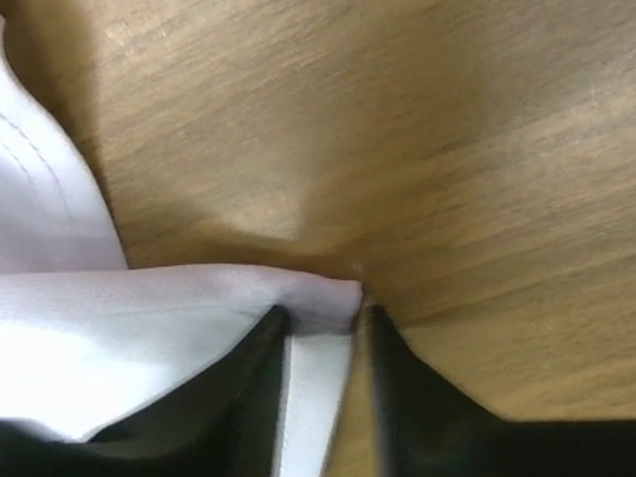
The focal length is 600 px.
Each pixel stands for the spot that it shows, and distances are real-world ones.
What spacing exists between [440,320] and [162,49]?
0.09 metres

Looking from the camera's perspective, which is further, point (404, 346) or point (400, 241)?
point (400, 241)

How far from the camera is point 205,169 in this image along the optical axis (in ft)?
0.45

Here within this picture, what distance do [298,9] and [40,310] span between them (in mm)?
88

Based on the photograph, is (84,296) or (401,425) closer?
(401,425)

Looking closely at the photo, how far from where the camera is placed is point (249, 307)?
5.79 inches

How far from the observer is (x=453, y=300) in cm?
14.4

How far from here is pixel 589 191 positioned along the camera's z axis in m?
0.12

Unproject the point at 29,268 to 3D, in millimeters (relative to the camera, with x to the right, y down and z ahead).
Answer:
(-68, 7, 145)

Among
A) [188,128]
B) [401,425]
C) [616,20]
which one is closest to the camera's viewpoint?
[401,425]

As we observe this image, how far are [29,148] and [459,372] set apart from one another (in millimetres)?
116

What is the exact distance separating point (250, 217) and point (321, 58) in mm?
41

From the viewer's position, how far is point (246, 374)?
0.332 feet

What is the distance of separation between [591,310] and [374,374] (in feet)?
0.18

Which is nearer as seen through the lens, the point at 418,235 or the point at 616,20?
the point at 616,20

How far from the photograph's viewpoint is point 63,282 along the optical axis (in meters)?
0.14

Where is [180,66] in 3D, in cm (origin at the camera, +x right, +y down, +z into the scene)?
(-2.9, -3.6, 12.6)

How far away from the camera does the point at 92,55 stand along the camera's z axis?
0.13 metres

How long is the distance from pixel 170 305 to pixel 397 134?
6.7cm

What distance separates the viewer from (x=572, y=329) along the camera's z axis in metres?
0.14

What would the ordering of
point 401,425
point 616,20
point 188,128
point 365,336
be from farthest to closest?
point 365,336, point 188,128, point 616,20, point 401,425

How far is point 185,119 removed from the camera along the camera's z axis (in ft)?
0.43

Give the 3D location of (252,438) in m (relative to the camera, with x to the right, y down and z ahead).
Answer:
(-0.011, 0.033, 0.098)
